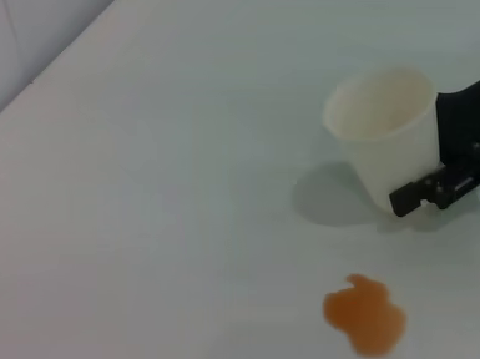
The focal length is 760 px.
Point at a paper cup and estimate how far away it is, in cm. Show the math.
Pixel: (379, 114)
Opposite edges: (360, 76), (423, 174)
Apparent span = sqrt((423 - 360)^2 + (174 - 76)^2) = 117 px
Physical span: about 7.9 cm
Depth = focal length * physical span / apparent span = 760 * 7.9 / 117 = 51.3 cm
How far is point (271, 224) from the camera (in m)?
0.527
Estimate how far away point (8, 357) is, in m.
0.436
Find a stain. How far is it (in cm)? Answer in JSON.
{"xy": [359, 311], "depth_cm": 46.7}
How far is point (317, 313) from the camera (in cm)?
46.5
